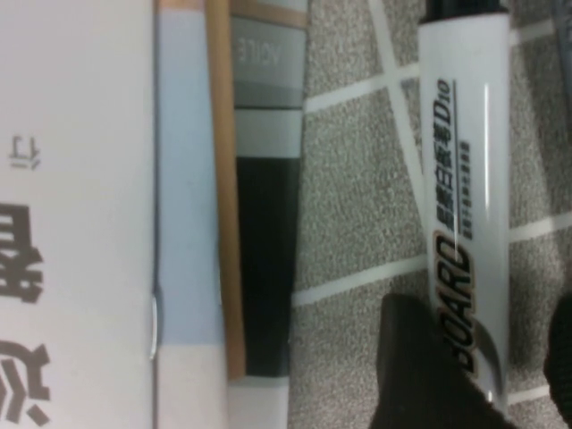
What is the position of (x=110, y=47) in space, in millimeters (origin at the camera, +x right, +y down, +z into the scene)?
(-29, -29, 92)

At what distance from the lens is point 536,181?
0.11 m

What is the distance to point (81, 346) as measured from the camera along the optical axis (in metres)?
0.10

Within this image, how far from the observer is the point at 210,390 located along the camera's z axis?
0.10 metres

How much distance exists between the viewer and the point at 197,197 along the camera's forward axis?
3.81 inches

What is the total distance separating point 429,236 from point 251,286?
0.04m

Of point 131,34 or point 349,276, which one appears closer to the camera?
point 131,34

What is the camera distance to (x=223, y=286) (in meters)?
0.10

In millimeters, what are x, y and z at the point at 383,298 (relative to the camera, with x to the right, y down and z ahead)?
(23, 17, 120)

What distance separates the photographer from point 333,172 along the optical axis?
0.11 metres

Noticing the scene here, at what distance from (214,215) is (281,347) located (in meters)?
0.04

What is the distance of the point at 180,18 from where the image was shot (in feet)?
0.30

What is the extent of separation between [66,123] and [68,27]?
0.053ft

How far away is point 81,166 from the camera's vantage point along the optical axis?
96 mm

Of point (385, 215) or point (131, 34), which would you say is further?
point (385, 215)

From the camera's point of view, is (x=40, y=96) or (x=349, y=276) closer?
(x=40, y=96)

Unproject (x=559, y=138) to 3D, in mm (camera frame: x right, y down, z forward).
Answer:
(57, -17, 111)

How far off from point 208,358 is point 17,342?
3.7 cm

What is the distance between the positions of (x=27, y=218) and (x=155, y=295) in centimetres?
2.7

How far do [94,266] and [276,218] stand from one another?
37mm

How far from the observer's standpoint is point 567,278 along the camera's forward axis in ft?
0.39
